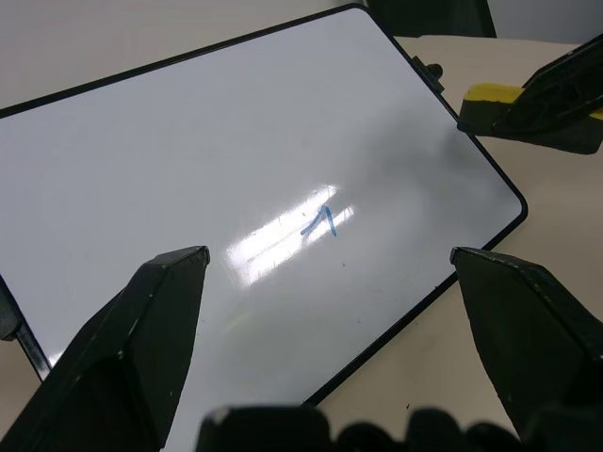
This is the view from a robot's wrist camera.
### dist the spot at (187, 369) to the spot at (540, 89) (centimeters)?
~17.9 cm.

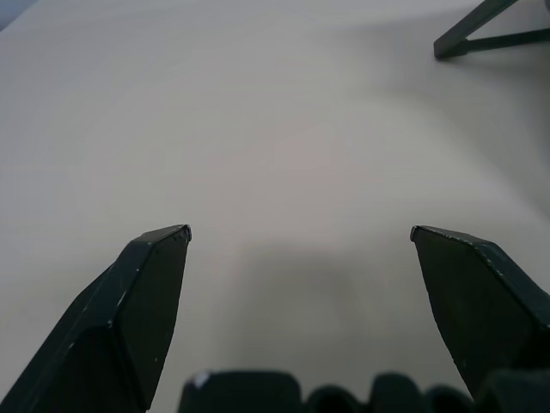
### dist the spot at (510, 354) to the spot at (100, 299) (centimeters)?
~7.7 cm.

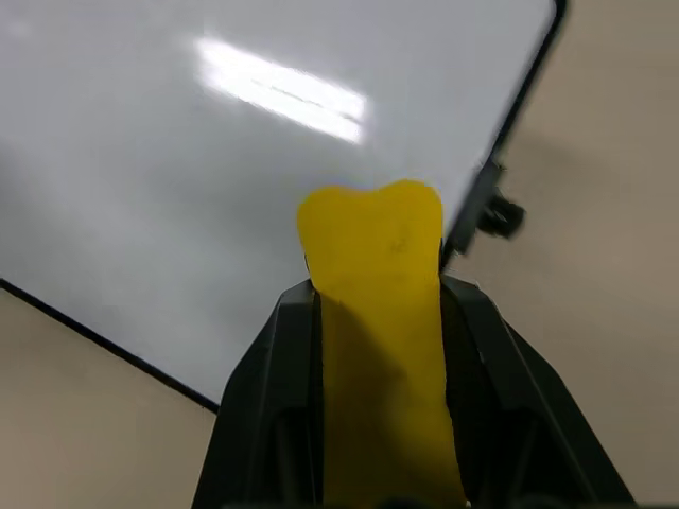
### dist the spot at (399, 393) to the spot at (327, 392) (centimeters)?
~1.4 cm.

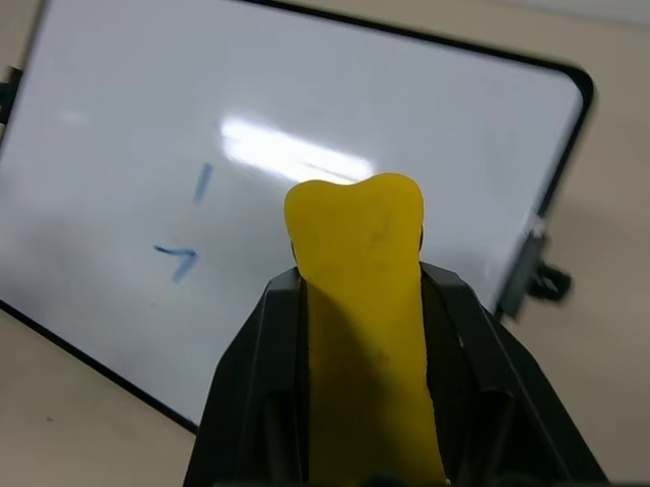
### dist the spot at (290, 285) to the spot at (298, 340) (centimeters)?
~1.8 cm.

